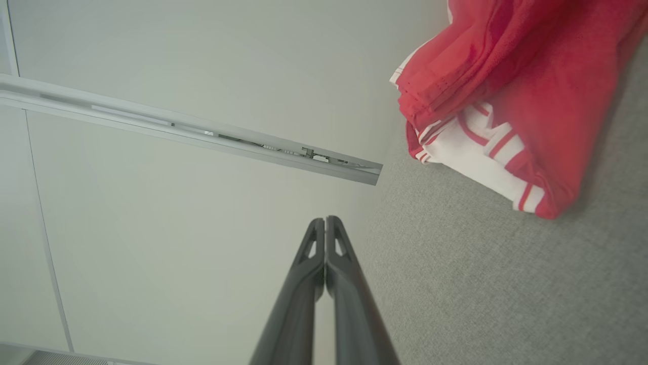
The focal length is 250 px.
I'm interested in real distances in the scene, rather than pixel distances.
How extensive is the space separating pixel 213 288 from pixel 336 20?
914mm

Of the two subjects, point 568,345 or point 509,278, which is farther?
point 509,278

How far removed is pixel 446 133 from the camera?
24.9 cm

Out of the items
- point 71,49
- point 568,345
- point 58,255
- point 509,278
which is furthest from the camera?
point 58,255

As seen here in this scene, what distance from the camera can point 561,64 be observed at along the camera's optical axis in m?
0.15

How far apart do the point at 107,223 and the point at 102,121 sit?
0.32 meters

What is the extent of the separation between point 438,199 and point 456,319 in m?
0.12

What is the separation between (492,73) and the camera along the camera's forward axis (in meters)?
0.18

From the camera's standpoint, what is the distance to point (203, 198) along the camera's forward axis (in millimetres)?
786

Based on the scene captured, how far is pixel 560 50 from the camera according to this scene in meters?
0.15

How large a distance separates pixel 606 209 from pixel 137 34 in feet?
3.01

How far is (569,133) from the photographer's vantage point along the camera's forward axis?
0.14m

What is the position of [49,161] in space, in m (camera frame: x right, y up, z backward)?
(-0.825, 0.125, -0.713)

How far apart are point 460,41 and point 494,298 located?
20.0 cm

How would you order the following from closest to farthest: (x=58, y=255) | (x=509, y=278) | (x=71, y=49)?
(x=509, y=278)
(x=71, y=49)
(x=58, y=255)

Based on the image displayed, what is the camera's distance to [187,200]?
78.3 cm

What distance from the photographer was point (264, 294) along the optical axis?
0.90 meters

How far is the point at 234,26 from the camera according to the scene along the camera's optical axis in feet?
2.05

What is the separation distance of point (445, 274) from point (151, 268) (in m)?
0.95

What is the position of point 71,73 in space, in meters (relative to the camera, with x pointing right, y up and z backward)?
(-0.685, 0.350, -0.641)

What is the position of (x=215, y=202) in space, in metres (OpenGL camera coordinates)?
(-0.346, 0.001, -0.793)

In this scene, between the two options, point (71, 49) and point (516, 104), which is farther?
point (71, 49)
